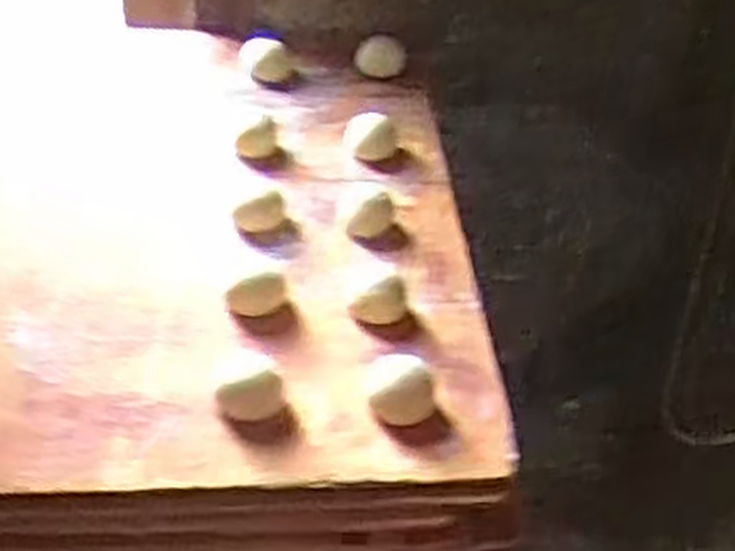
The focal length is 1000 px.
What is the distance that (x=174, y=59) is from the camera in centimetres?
73.2

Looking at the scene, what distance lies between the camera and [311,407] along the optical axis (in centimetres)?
46.5

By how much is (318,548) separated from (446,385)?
9.6 cm

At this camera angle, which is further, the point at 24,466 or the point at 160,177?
the point at 160,177

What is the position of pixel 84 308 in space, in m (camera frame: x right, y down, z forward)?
(-0.145, 0.017, 0.509)

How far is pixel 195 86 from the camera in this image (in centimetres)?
71.3

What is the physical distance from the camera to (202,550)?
1.447 ft

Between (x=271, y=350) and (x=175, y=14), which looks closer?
(x=271, y=350)

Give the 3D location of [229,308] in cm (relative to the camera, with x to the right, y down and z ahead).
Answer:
(-7.0, 1.7, 50.7)

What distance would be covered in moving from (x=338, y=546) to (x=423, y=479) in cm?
4.8

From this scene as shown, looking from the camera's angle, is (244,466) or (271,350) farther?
(271,350)

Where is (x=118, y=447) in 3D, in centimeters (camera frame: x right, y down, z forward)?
(-11.1, 7.7, 44.3)

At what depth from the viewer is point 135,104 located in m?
0.77

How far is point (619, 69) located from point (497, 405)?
1.638 ft

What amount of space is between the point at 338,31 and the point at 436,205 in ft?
0.82

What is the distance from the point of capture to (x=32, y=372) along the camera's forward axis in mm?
472

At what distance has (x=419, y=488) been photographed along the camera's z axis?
0.44 metres

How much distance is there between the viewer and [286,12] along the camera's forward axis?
756mm

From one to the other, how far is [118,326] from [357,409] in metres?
0.13

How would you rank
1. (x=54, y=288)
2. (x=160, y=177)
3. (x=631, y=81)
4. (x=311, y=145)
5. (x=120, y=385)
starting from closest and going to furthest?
(x=120, y=385), (x=54, y=288), (x=311, y=145), (x=160, y=177), (x=631, y=81)

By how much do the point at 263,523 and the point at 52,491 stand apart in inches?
3.60

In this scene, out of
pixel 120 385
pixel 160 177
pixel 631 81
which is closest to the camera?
pixel 120 385

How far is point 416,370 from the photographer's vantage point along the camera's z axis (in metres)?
0.47
